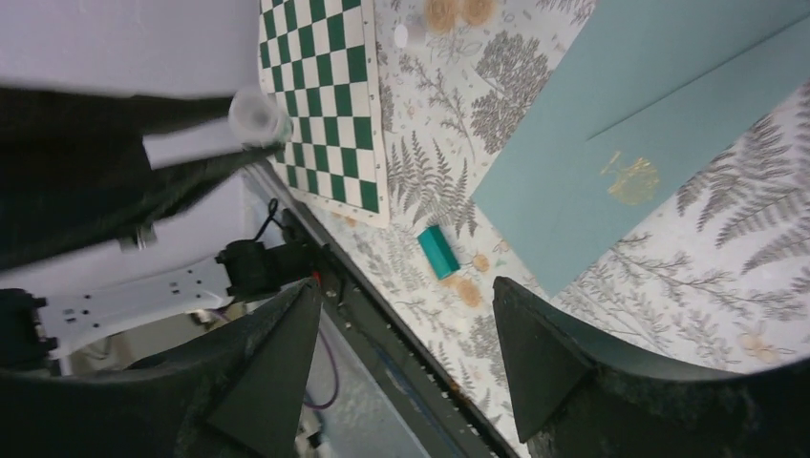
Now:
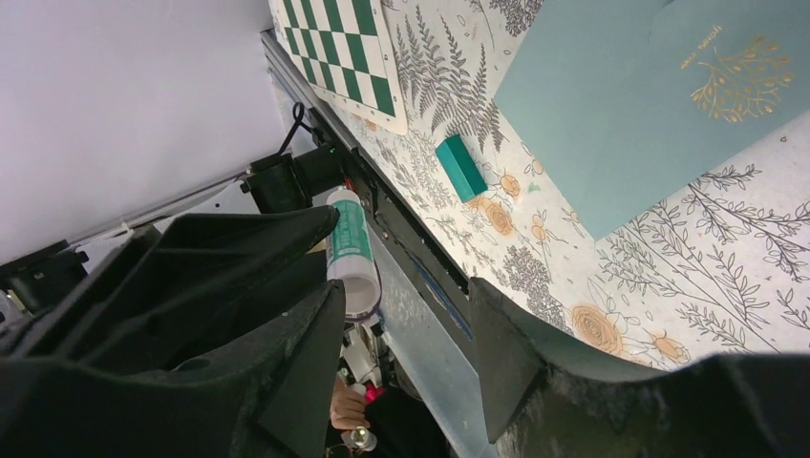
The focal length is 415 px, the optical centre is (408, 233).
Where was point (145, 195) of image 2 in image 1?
[85, 281]
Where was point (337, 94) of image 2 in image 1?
[319, 196]
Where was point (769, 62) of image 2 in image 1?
[646, 172]
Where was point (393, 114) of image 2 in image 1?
[376, 210]
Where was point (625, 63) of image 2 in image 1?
[566, 171]
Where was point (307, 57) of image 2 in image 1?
[293, 165]
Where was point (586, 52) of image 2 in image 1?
[541, 164]
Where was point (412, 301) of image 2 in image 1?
[366, 395]
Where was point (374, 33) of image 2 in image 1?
[370, 148]
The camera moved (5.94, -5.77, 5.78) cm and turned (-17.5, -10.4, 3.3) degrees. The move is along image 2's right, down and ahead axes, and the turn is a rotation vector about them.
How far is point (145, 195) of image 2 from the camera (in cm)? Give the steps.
Match in image 1: (85, 281)
Lens distortion: small
Without the rotation = (85, 281) rotated by (17.5, 10.4, -3.3) degrees = (190, 169)
Disparity in x = 190 - 145 = 45 px
Pixels from centre = 190 - 408 = -218 px
Depth = (focal length * move right - pixels from centre * move ahead) / disparity = (415 * 5.94 - (-218) * 5.78) / 45 = (2465.1 - (-1260.04)) / 45 = 3725.14 / 45 = 82.8 cm
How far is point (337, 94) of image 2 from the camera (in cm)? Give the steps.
Match in image 1: (319, 196)
Lens distortion: small
Without the rotation = (319, 196) rotated by (17.5, 10.4, -3.3) degrees = (387, 66)
Disparity in x = 387 - 337 = 50 px
Pixels from centre = 387 - 408 = -21 px
Depth = (focal length * move right - pixels from centre * move ahead) / disparity = (415 * 5.94 - (-21) * 5.78) / 50 = (2465.1 - (-121.38)) / 50 = 2586.48 / 50 = 51.7 cm
